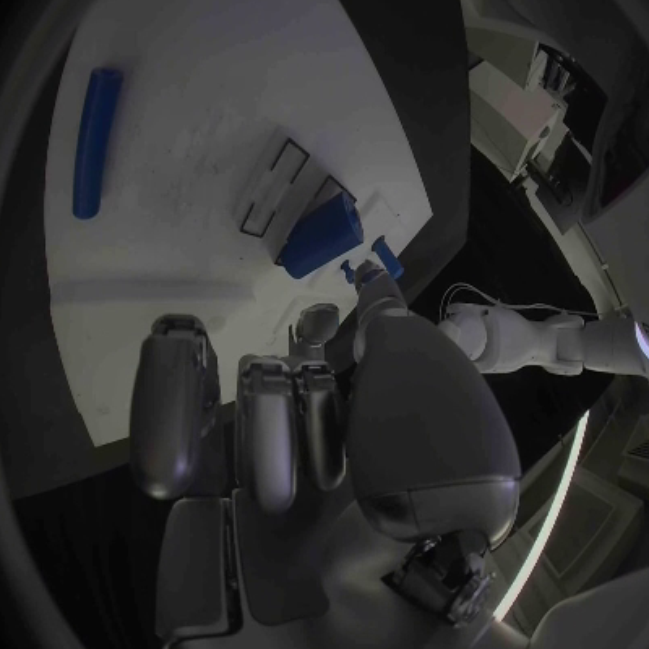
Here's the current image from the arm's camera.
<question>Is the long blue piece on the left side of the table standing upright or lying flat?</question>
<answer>lying flat</answer>
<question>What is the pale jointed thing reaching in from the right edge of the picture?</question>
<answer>a robot arm</answer>
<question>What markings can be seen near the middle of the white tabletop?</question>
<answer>There are dark angular bracket-like outlines near the middle of the tabletop.</answer>
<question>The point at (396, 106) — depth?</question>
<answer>0.134m</answer>
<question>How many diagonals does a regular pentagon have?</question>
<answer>five</answer>
